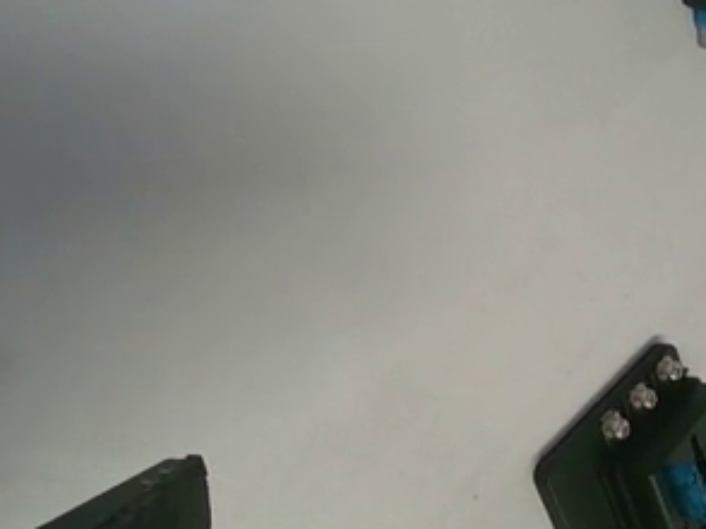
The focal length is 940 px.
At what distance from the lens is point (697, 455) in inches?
10.65

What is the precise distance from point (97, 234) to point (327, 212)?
0.174ft

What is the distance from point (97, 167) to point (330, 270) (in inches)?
2.20

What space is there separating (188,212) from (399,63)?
67 mm

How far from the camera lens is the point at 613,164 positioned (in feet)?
0.912

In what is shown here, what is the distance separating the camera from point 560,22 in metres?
0.265

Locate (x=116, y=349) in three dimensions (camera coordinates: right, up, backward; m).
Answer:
(-0.045, -0.017, -0.188)

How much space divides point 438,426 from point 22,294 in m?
0.104

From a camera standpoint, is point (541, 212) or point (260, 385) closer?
point (260, 385)

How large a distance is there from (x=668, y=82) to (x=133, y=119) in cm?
17.8

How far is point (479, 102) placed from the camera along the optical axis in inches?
9.67

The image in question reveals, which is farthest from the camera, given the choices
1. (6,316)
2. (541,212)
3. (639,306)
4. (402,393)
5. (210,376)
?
(639,306)

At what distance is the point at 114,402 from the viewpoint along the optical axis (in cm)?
18.7

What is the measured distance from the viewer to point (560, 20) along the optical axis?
26.5 centimetres

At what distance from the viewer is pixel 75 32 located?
186 millimetres

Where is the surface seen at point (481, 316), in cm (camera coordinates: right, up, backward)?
(3.4, -1.4, -24.4)

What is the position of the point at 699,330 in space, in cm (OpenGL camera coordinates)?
(11.6, -2.2, -30.4)

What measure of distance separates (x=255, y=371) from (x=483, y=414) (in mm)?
69

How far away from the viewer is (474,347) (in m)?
0.242

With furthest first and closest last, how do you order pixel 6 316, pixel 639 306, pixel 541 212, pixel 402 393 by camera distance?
pixel 639 306, pixel 541 212, pixel 402 393, pixel 6 316

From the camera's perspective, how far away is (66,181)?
7.24 inches

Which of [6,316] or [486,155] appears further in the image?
[486,155]

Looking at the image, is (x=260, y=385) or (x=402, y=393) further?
(x=402, y=393)
